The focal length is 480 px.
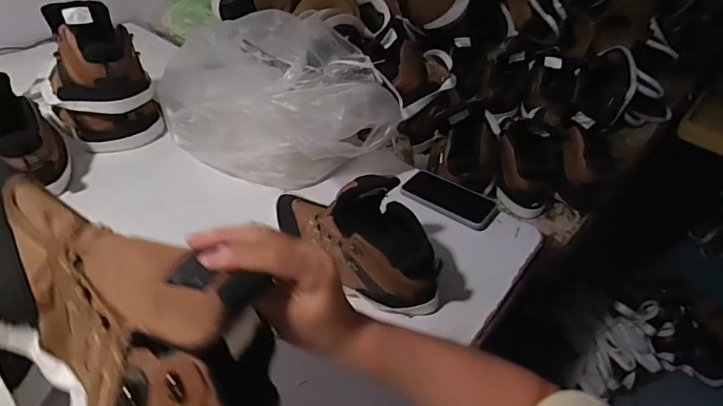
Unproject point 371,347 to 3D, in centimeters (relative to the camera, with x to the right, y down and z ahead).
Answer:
(0.8, 10.7, 35.8)

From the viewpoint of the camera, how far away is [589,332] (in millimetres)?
1343

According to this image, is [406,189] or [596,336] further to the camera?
[596,336]

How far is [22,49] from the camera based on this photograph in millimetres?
1143

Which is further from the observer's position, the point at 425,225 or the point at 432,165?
the point at 432,165

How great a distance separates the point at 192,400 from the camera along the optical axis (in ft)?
0.96

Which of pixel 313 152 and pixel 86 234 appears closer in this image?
pixel 86 234

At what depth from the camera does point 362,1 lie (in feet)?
3.56

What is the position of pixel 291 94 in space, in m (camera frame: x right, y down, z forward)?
(-0.105, -0.163, 0.714)

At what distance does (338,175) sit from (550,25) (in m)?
0.84

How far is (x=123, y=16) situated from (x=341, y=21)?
658 mm

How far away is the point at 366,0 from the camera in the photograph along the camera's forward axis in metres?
1.08

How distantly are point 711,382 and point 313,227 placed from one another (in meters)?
1.45

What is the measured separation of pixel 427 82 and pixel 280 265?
73.6 centimetres

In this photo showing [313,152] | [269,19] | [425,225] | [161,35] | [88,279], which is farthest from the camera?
[161,35]

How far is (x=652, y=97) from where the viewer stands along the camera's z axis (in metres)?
1.22

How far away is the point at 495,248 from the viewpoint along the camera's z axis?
743 millimetres

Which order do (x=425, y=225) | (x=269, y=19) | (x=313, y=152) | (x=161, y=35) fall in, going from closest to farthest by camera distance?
(x=313, y=152)
(x=425, y=225)
(x=269, y=19)
(x=161, y=35)

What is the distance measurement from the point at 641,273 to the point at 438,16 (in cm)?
93.1

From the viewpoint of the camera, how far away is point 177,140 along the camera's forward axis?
0.84 meters

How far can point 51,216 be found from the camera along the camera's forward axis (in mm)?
331

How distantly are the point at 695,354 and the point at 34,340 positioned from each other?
1.69m

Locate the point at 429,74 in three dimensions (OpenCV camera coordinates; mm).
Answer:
(140, -264, 961)
